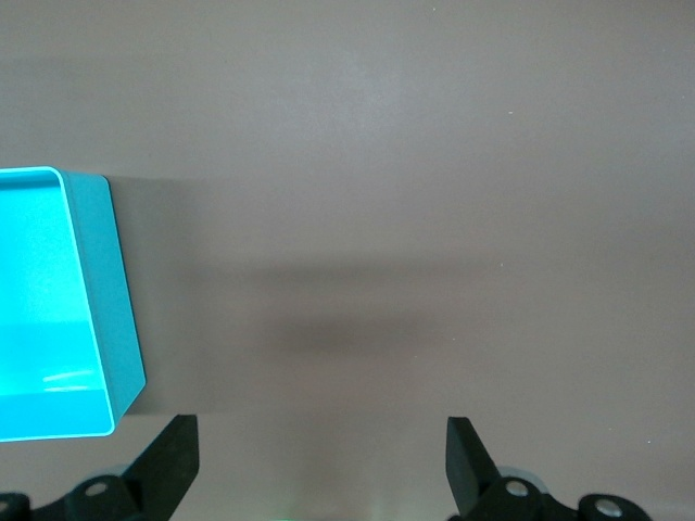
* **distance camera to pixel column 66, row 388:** 610 millimeters.
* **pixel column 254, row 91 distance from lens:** 513 millimeters.
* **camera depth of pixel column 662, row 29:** 495 millimeters.
